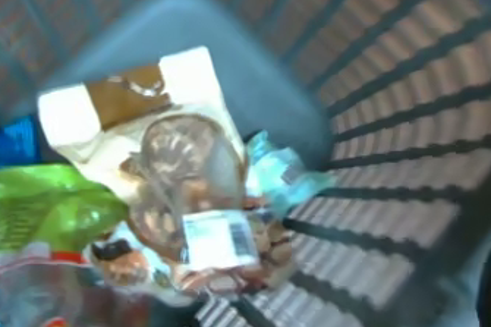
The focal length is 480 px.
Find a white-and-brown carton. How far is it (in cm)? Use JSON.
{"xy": [126, 104], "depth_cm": 41.3}
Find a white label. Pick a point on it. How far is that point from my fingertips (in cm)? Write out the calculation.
Where the fingertips would meet: at (218, 274), depth ≈ 9.5 cm
White label: at (219, 236), depth ≈ 32.9 cm
Ahead = object depth - fingertip depth = 32.9 - 9.5 = 23.4 cm
Right of the fingertips ≈ -0.2 cm
Down from the fingertips ≈ 5.7 cm
Distance = sqrt(ahead^2 + right^2 + down^2) = sqrt(23.4^2 + (-0.2)^2 + 5.7^2) = 24.1 cm
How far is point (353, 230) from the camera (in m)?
0.275
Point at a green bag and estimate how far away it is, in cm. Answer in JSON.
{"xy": [38, 213], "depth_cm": 35.6}
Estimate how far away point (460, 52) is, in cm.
26.3
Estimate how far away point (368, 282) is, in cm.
22.6
